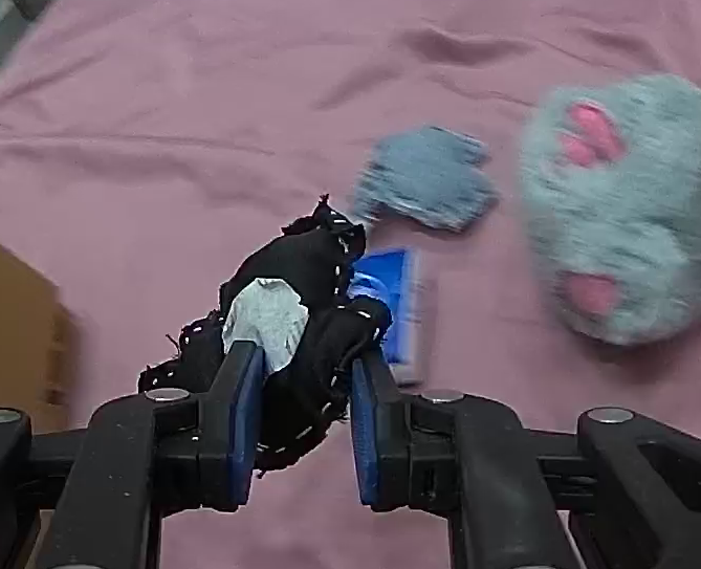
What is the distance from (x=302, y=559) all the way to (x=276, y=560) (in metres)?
0.010

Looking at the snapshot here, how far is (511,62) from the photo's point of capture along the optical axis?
0.373 metres

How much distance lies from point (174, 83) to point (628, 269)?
0.334 metres

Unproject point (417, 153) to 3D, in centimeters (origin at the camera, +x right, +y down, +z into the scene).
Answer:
(2.9, -5.6, 33.3)

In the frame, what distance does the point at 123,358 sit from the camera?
355mm

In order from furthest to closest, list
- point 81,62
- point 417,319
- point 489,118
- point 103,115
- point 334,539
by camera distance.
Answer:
point 81,62 > point 103,115 > point 489,118 > point 417,319 > point 334,539

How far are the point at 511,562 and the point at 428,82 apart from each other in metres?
0.349

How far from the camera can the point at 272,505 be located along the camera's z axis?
287 millimetres

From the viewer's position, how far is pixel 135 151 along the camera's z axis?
42.6 cm

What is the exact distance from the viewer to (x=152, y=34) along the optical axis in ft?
1.676

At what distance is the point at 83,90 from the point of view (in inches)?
19.77

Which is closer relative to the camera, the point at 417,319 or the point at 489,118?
the point at 417,319

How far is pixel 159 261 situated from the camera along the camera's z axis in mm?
380

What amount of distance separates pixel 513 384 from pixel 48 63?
1.419 feet

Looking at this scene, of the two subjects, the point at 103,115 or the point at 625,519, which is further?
the point at 103,115

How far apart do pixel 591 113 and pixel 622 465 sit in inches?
8.20

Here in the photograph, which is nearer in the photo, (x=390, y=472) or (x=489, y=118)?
(x=390, y=472)

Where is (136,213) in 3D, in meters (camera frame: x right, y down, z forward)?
(-0.114, -0.037, 0.405)

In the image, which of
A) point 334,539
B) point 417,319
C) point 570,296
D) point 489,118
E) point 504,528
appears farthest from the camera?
point 489,118

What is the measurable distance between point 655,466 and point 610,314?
0.493 feet

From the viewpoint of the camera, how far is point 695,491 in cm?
8.1

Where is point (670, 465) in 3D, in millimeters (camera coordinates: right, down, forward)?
(37, 22, 85)

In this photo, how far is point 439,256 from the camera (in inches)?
12.61
